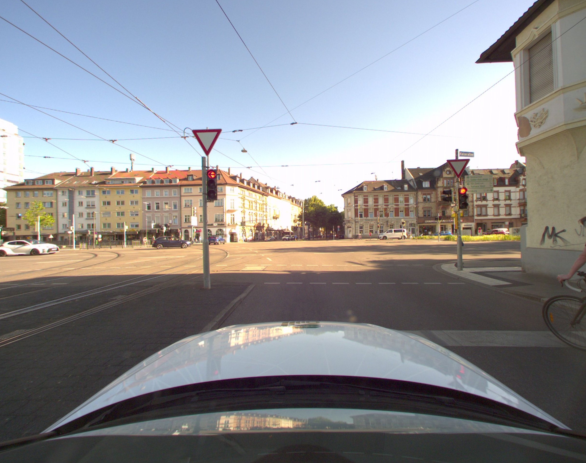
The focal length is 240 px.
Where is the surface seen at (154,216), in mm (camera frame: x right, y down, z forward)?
(-34295, -3547, 59056)

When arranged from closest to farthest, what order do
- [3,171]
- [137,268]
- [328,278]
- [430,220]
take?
[328,278]
[137,268]
[430,220]
[3,171]

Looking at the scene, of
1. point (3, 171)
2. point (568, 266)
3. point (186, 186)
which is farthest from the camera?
point (3, 171)

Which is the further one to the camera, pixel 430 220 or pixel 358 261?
pixel 430 220

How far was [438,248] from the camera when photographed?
18.7 meters

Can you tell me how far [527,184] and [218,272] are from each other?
10.9 m

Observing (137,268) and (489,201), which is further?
(489,201)

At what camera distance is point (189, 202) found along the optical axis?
5896cm

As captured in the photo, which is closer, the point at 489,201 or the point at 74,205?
the point at 489,201

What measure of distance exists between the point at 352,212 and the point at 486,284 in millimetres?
52272

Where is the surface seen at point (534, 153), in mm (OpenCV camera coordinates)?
(7274, -2305, 6924)

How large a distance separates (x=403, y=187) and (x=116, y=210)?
7159 cm

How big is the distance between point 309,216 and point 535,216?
61.0 m

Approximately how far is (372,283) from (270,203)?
73.1 meters

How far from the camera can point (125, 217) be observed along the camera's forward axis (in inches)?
2333

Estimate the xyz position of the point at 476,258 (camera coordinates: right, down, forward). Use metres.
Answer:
(9.75, 1.43, 12.30)

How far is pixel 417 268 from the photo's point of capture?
965 cm

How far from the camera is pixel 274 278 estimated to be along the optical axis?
780 cm

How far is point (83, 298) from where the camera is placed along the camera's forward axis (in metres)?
5.50

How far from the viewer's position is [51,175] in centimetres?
6615

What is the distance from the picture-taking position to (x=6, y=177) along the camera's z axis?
8072 cm

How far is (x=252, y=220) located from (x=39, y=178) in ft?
195

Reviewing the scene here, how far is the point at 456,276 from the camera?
7882 mm
